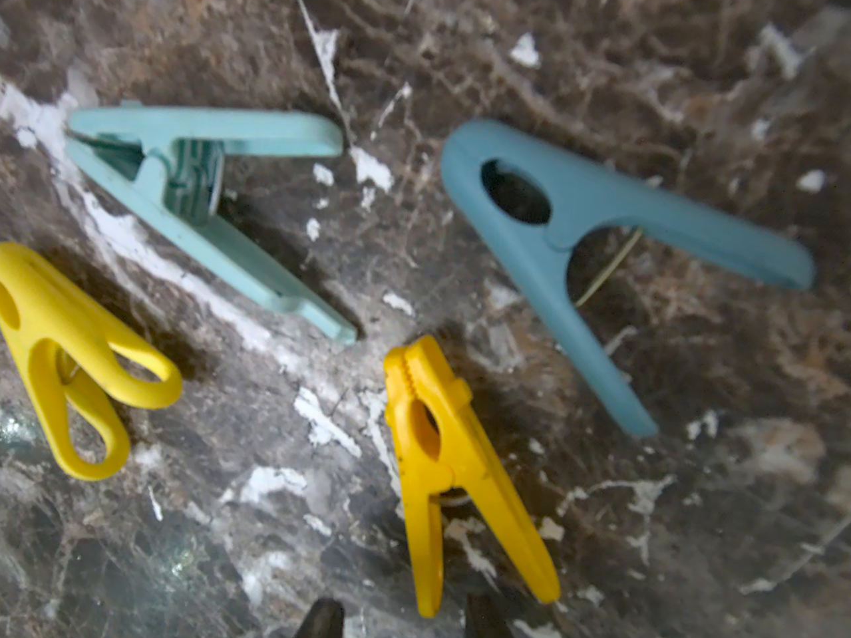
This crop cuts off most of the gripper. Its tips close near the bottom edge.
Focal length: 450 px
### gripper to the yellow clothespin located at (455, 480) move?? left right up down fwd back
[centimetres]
It needs 1.0 centimeters to the right, 3.0 centimeters up and 0.7 centimeters forward.

